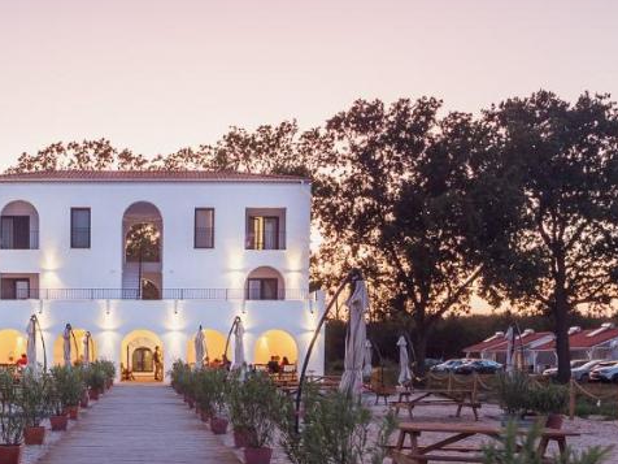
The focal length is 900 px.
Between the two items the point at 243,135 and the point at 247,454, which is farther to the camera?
the point at 243,135

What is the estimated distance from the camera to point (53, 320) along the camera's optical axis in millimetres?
34324

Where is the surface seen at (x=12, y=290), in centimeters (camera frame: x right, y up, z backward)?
(-1317, -257, -3827)

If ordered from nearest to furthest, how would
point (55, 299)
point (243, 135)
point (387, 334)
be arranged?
point (55, 299) → point (243, 135) → point (387, 334)

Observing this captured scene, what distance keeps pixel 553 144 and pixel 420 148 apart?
5057 millimetres

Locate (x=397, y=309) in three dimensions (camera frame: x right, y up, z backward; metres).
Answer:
(3.50, -3.26, -38.19)

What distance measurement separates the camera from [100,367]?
2563 cm

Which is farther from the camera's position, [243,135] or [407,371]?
[243,135]

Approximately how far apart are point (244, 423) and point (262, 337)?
25097 millimetres

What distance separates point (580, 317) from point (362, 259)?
137ft

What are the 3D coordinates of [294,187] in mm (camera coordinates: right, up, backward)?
(-756, 1860, -39172)

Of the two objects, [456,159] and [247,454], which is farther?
[456,159]

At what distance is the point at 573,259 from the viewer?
116 ft

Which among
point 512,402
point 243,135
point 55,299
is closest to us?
point 512,402

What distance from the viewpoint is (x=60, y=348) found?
34873mm

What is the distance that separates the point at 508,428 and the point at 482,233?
3032cm

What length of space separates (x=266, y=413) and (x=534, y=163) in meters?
24.8

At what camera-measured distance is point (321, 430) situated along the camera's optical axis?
7.36 meters

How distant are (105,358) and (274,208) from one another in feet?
33.6

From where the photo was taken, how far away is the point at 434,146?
36.3 metres

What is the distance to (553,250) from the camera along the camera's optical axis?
115 feet

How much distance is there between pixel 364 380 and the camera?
13.5 m

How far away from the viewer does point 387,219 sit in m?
36.5
